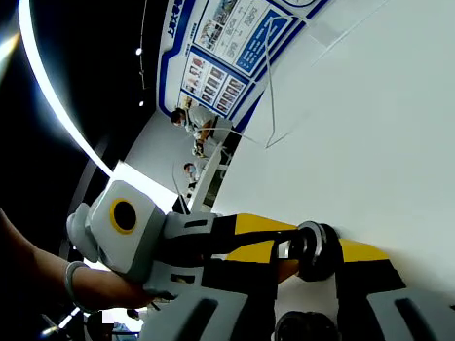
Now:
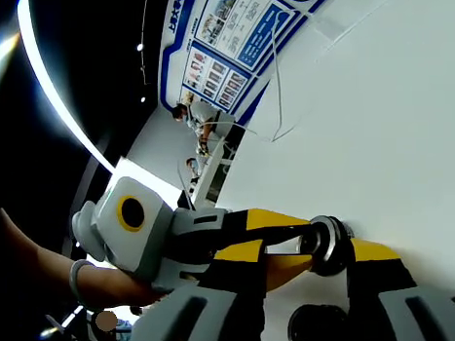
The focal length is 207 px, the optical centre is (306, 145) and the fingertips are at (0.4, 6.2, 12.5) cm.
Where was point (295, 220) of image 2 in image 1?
[283, 225]
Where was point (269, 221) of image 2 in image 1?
[257, 226]
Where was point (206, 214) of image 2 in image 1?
[196, 218]
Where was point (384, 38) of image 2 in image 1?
[376, 44]
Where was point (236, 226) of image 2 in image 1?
[225, 230]
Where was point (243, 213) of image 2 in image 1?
[232, 218]
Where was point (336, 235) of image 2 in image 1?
[322, 240]
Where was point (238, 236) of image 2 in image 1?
[228, 240]
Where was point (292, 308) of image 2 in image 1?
[279, 314]
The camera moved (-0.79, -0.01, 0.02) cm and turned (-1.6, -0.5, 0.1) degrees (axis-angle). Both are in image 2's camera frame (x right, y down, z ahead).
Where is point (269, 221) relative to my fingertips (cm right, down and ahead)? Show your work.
Match in image 1: (257, 226)
Lens distortion: too large to triangulate
Estimated depth ≈ 13.9 cm
Right of the camera ≈ -2.7 cm
Down from the camera ≈ 5.5 cm
From the fingertips = (right, down, depth) - fingertips = (-2.7, 5.5, 13.9) - (0.4, 6.2, 12.5) = (-3.1, -0.7, 1.4) cm
Between the fingers? maybe
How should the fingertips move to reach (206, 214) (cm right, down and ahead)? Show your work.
Match in image 1: (196, 218)
Lens distortion: too large to triangulate
Estimated depth ≈ 15.5 cm
Right of the camera ≈ -8.6 cm
Down from the camera ≈ 6.0 cm
From the fingertips = (right, down, depth) - fingertips = (-8.6, 6.0, 15.5) - (0.4, 6.2, 12.5) = (-9.0, -0.2, 3.0) cm
Between the fingers? no
